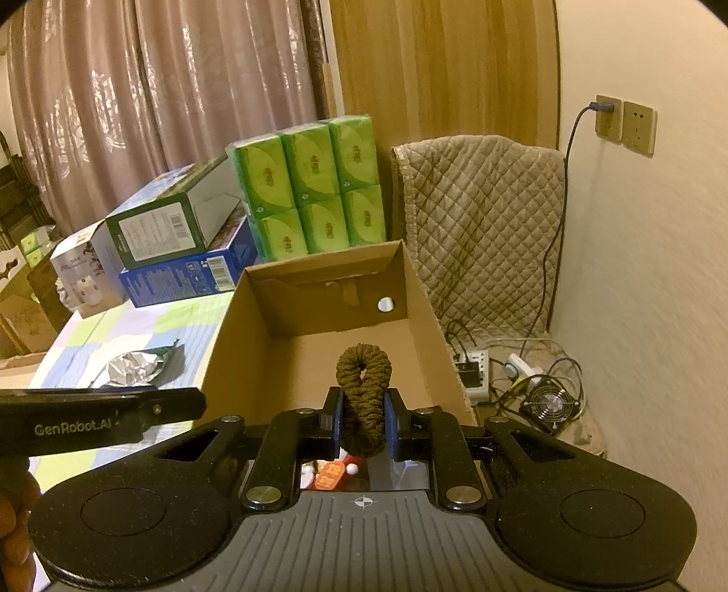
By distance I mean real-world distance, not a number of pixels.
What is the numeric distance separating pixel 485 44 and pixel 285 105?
1.007 meters

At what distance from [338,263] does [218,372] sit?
20.4cm

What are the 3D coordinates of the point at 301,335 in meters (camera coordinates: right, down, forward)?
(-0.089, 0.029, 0.497)

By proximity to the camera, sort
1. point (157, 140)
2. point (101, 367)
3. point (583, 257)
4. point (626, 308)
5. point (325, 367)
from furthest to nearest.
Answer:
point (157, 140)
point (583, 257)
point (626, 308)
point (101, 367)
point (325, 367)

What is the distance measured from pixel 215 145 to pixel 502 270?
1.331 m

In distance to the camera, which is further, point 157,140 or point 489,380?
point 157,140

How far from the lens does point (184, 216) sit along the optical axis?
520 millimetres

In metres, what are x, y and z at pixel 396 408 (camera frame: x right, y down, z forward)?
(0.012, 0.031, 0.111)

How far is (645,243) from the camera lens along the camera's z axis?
0.452 metres

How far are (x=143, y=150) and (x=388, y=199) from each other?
4.520 feet

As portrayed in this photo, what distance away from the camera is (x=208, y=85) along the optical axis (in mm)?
1140

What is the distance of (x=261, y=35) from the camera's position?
3.355ft

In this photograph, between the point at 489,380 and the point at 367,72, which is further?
the point at 489,380

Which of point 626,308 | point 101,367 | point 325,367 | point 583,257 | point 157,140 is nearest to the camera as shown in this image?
point 325,367

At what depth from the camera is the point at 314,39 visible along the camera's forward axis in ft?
3.459

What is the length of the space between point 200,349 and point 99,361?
24.6cm

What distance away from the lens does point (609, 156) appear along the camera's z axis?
0.486 meters

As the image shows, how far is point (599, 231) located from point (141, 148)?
5.997 ft

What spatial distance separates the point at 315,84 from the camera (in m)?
1.180

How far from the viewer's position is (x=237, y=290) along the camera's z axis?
39.0 centimetres

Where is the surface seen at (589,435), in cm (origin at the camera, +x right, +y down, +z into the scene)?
(51.9, 27.1, 61.6)

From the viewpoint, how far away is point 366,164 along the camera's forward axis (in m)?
0.573

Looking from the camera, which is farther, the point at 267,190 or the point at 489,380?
the point at 489,380
